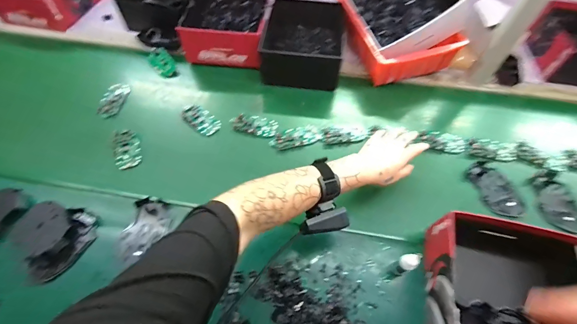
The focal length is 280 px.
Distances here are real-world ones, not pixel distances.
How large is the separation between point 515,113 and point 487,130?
0.115 metres

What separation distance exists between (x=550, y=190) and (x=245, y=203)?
597 mm

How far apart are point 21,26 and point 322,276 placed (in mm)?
986

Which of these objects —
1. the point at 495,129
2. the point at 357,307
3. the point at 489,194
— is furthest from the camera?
the point at 495,129

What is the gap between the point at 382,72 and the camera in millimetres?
641

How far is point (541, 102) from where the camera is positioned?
0.826 m

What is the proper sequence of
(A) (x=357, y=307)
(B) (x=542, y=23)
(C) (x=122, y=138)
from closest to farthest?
(A) (x=357, y=307) → (C) (x=122, y=138) → (B) (x=542, y=23)

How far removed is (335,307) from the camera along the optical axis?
0.423 metres

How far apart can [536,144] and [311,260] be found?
107.1 cm

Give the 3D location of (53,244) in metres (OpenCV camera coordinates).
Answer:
(-0.370, 0.131, 0.445)

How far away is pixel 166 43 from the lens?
28.09 inches

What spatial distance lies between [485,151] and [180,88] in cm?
68.7

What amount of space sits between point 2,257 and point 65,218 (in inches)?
3.94

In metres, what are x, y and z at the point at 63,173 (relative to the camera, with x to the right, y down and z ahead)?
(-0.780, 0.041, 0.982)

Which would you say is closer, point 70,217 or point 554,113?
point 70,217

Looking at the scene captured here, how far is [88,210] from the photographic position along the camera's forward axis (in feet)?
1.612

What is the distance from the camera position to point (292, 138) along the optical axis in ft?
1.943

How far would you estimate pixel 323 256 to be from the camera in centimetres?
46.6

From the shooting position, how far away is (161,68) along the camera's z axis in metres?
0.693

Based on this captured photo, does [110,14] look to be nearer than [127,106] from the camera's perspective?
No

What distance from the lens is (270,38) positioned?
783 millimetres

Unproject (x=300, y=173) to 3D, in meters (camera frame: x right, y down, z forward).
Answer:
(0.017, 0.016, 0.398)

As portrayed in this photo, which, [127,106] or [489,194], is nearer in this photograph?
[489,194]
